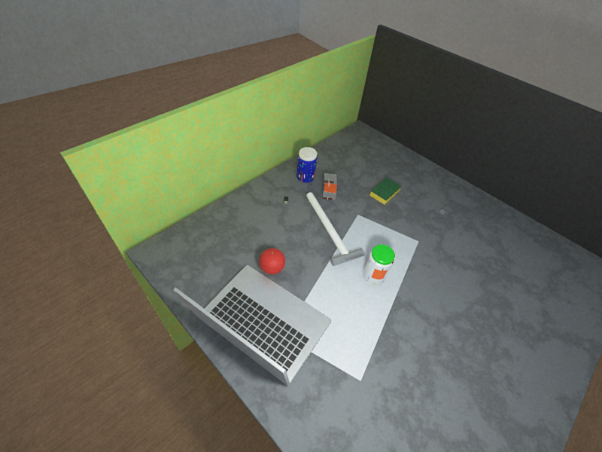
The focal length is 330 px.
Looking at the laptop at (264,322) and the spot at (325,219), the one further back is the spot at (325,219).
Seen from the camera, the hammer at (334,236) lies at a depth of 1099 mm.
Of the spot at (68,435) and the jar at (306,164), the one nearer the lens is the jar at (306,164).
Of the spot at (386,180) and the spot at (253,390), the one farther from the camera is the spot at (386,180).
